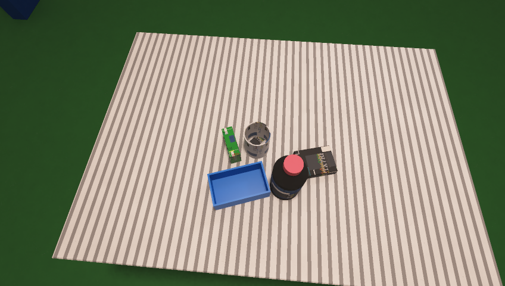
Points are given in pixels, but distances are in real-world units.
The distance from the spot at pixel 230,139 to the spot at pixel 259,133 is 62mm.
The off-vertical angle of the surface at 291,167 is 90°.
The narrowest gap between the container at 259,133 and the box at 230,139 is 14mm.
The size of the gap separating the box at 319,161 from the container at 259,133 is 50mm.
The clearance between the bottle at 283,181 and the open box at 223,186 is 5mm.
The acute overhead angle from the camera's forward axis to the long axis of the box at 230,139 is 17°.
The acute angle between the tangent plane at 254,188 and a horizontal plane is 0°.
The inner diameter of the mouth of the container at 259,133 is 46mm.
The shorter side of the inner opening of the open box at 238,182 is 54mm.
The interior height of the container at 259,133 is 60mm.
